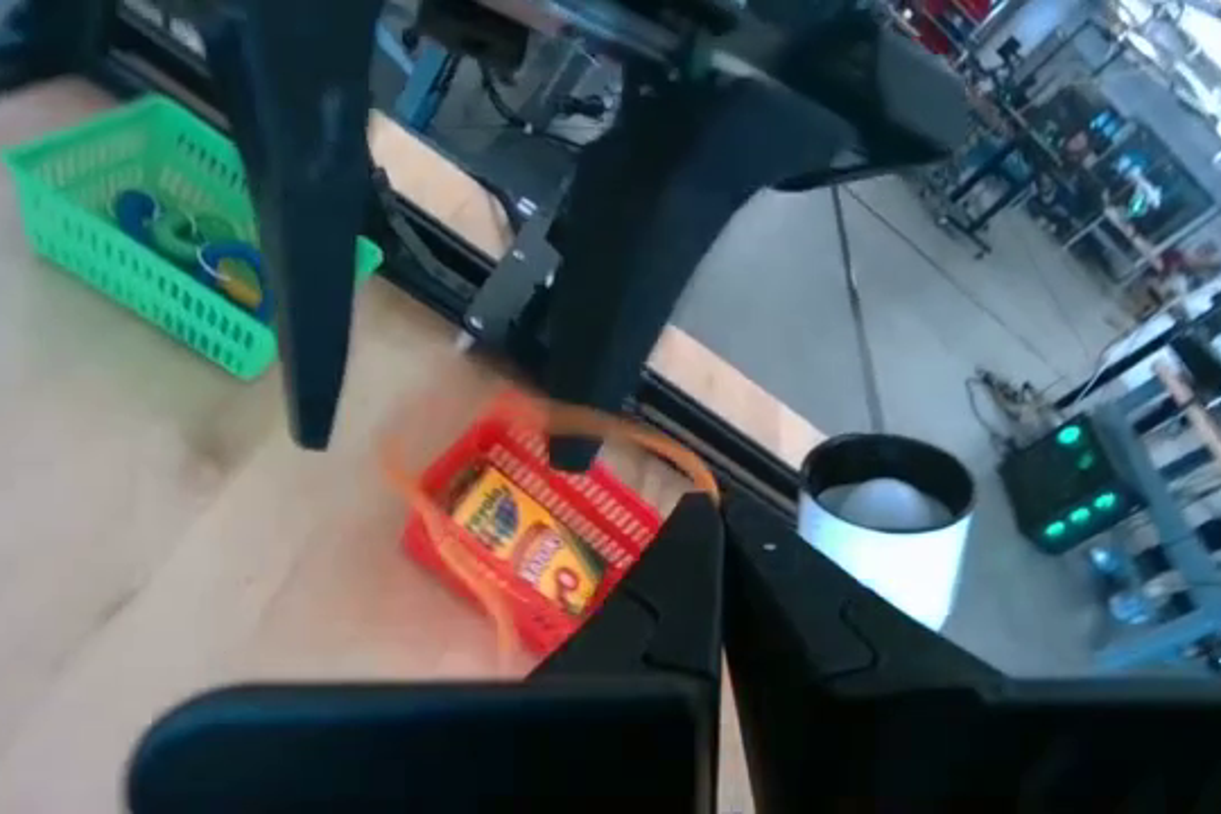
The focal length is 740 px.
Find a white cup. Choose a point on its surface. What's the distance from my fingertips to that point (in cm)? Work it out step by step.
Where the fingertips would meet: pixel (726, 526), depth ≈ 10.9 cm
White cup: pixel (887, 487), depth ≈ 48.6 cm
Forward = object depth − fingertip depth = 48.6 − 10.9 = 37.7 cm
Right of the fingertips ≈ 14.3 cm
Down from the fingertips ≈ 3.8 cm
Distance = √(forward² + right² + down²) = √(37.7² + 14.3² + 3.8²) = 40.5 cm
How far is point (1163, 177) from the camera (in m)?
4.450
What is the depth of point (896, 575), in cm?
44.1
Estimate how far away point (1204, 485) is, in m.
3.133
